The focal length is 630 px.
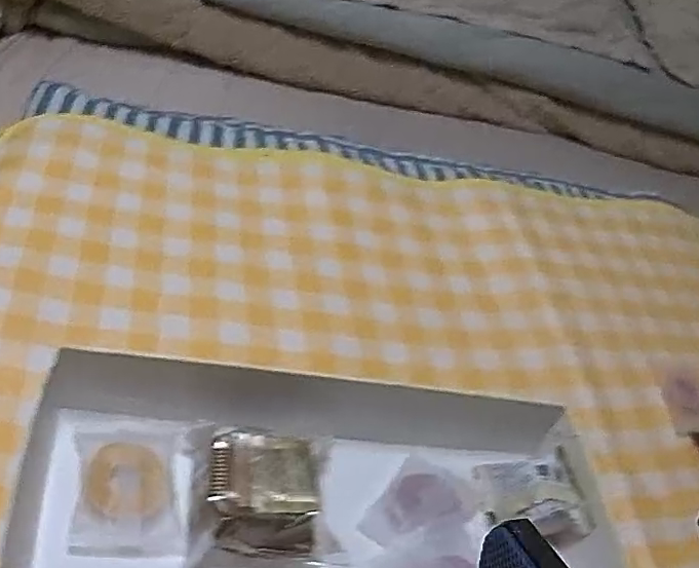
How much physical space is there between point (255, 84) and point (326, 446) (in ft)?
1.911

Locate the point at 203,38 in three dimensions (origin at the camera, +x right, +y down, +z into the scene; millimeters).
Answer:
(-180, -326, 814)

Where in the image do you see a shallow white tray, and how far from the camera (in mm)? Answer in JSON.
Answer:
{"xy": [284, 379], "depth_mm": 358}

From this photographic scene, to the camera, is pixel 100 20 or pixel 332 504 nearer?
pixel 332 504

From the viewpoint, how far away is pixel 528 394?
0.454 m

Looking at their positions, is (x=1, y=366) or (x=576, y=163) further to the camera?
(x=576, y=163)

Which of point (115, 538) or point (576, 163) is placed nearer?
point (115, 538)

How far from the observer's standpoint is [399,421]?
1.212 feet

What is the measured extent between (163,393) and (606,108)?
87.6cm

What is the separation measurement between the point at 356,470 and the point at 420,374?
0.093 metres

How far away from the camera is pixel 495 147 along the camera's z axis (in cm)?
87.9

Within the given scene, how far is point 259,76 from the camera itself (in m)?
0.846

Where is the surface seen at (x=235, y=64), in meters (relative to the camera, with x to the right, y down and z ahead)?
(-0.142, -0.294, 0.839)

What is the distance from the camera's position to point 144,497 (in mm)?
318

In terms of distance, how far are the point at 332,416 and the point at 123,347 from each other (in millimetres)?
138

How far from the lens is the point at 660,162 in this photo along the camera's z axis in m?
1.024

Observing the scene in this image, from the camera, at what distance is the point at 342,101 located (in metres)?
0.855

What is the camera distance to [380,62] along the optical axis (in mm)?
876
